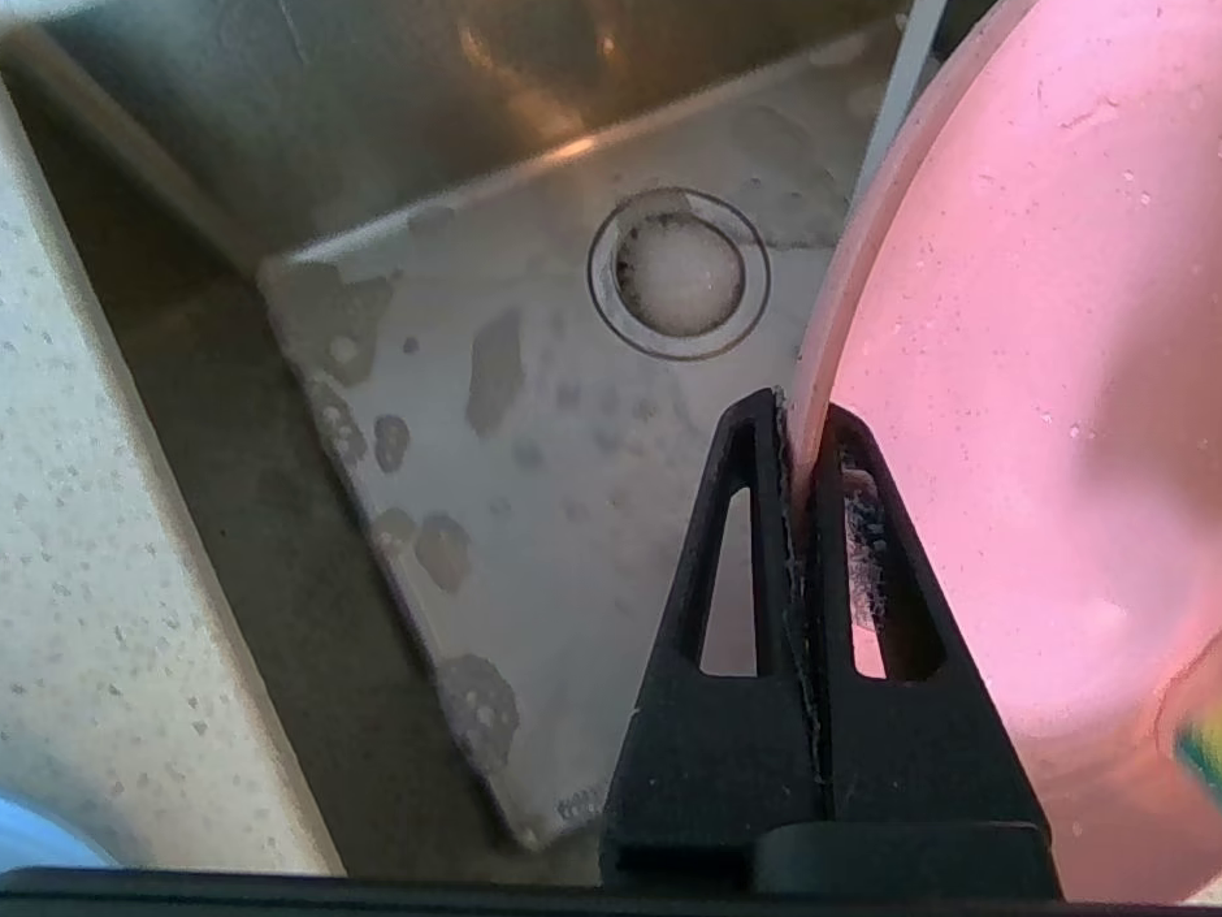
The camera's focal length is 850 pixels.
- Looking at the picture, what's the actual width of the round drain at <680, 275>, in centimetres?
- About 11.5 centimetres.
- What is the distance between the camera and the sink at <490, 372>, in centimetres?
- Approximately 51.5 centimetres.
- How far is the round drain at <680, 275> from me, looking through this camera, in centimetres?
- Depth: 54.9 centimetres.
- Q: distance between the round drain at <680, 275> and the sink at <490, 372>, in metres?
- Estimated: 0.137 metres.
